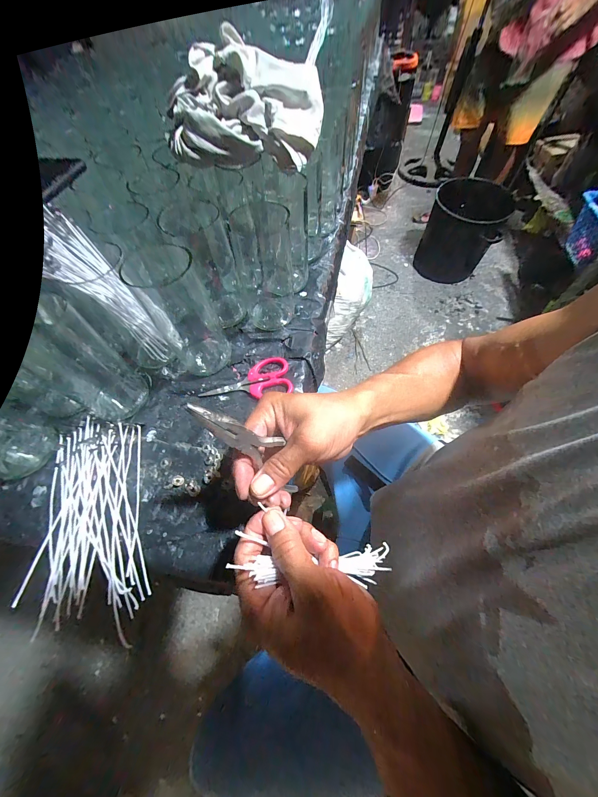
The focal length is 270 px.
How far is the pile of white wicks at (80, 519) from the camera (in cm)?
27.8
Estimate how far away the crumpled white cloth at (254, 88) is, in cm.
35.5
